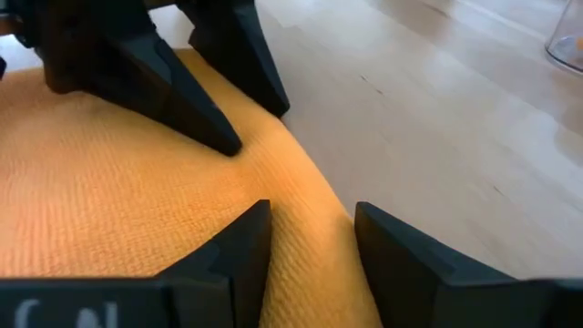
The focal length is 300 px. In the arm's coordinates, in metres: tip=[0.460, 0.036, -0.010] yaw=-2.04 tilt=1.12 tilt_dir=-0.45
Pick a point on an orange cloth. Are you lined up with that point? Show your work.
Orange cloth: at (120, 194)
Spot straight below the gripper: (321, 214)
Error right in the image ≈ -0.082 m
Error up in the image ≈ 0.011 m
Image right, in the arm's axes = (cos(yaw), sin(yaw)) = (cos(-2.04), sin(-2.04)) = (-0.452, -0.892)
Image up, in the arm's axes = (-sin(yaw), cos(yaw)) = (0.892, -0.452)
Move = error right × image right + error up × image up = -0.082 × (-0.452, -0.892) + 0.011 × (0.892, -0.452) = (0.047, 0.068) m
New position = tip + move = (0.460, 0.036) + (0.047, 0.068) = (0.507, 0.104) m
Distance to move = √(0.047² + 0.068²) = 0.083 m
Lined up (within 0.02 m)? 0.083 ≥ 0.02, so no
